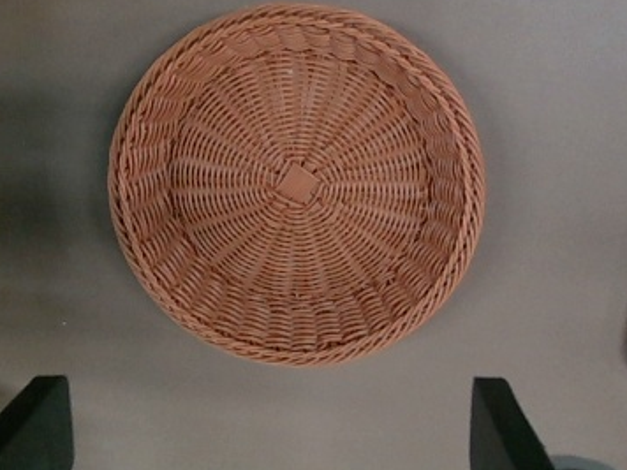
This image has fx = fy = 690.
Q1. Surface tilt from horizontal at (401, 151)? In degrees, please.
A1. 5 degrees

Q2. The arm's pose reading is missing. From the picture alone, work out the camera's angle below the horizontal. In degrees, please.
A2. 70 degrees

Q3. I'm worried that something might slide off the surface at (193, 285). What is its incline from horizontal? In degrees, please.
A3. 54 degrees

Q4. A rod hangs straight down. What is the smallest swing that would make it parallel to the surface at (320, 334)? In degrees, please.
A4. 37 degrees

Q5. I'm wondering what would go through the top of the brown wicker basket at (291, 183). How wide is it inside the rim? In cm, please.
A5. 27.5 centimeters

